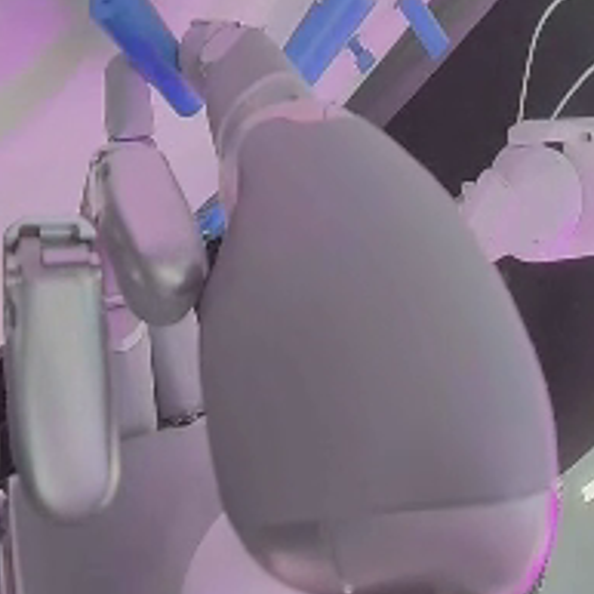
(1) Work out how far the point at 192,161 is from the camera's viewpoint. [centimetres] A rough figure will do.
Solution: The camera is 25cm from the point at 192,161.
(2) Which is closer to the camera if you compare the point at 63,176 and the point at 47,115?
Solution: The point at 47,115.
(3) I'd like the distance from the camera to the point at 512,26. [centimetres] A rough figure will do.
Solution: 65cm from the camera.
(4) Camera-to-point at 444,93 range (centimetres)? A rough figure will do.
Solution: Close to 77cm.
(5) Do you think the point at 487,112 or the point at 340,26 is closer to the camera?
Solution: The closer one is the point at 340,26.
